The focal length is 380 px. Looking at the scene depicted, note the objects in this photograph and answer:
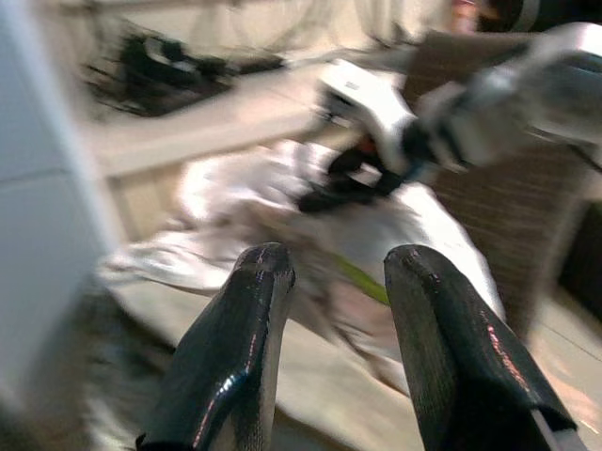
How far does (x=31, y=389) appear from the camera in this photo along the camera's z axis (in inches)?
14.08

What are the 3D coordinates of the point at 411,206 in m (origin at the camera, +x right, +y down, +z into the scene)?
(0.100, -0.018, 0.354)

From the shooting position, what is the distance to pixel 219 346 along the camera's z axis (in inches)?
2.40

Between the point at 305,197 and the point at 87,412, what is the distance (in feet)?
0.83

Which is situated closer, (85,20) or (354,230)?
(354,230)

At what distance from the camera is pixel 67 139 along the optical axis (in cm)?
29.8

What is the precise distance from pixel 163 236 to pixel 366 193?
0.19 meters

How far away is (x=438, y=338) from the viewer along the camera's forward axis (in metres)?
0.07

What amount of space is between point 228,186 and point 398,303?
0.37 meters

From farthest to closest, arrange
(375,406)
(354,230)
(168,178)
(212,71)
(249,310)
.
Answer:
(212,71)
(168,178)
(354,230)
(375,406)
(249,310)

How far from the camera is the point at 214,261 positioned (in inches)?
13.33

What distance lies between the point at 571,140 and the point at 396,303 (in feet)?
0.82

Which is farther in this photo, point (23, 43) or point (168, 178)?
point (168, 178)

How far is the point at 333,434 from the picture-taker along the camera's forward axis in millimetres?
240

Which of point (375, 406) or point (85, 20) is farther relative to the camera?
point (85, 20)

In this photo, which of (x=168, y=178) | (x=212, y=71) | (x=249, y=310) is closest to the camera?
(x=249, y=310)

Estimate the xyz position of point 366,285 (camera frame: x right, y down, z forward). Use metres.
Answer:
(0.054, 0.051, 0.328)

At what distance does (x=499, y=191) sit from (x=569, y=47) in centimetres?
31.0

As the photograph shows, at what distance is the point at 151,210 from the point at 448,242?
465mm

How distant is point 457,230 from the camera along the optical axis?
0.37m

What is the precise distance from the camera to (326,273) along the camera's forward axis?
35.3 cm

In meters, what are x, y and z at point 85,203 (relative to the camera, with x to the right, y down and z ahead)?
(-0.187, -0.020, 0.325)

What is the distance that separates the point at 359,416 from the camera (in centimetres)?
24.5
